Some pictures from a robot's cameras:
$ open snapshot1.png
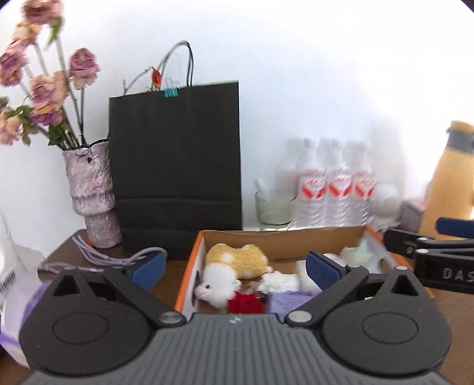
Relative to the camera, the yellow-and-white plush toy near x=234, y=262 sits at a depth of 0.343 m.
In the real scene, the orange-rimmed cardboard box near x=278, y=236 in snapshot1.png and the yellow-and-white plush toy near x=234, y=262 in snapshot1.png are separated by 0.100 m, point to point.
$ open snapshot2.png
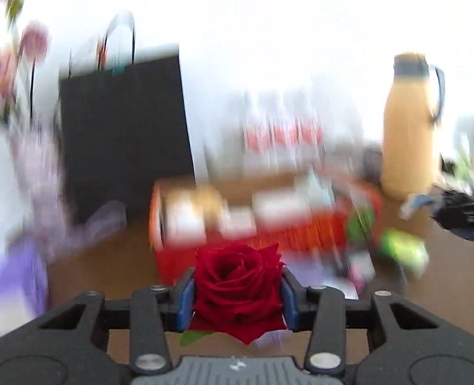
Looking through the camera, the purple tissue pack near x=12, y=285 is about 0.270 m away.
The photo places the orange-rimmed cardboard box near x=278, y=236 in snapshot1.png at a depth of 0.393 m.
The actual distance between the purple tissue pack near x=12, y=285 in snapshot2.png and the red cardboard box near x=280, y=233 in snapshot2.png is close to 0.346 m.
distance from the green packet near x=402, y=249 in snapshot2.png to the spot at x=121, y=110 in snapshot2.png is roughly 0.531 m
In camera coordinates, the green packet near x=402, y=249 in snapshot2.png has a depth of 0.362 m.
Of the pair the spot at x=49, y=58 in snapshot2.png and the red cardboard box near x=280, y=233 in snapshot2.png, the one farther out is the spot at x=49, y=58 in snapshot2.png.
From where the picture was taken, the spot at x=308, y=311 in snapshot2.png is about 0.098 m away.
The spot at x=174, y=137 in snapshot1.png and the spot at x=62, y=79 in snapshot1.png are 0.245 m apart.
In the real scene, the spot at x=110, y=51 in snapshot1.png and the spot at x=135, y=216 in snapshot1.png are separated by 0.408 m, point to point.
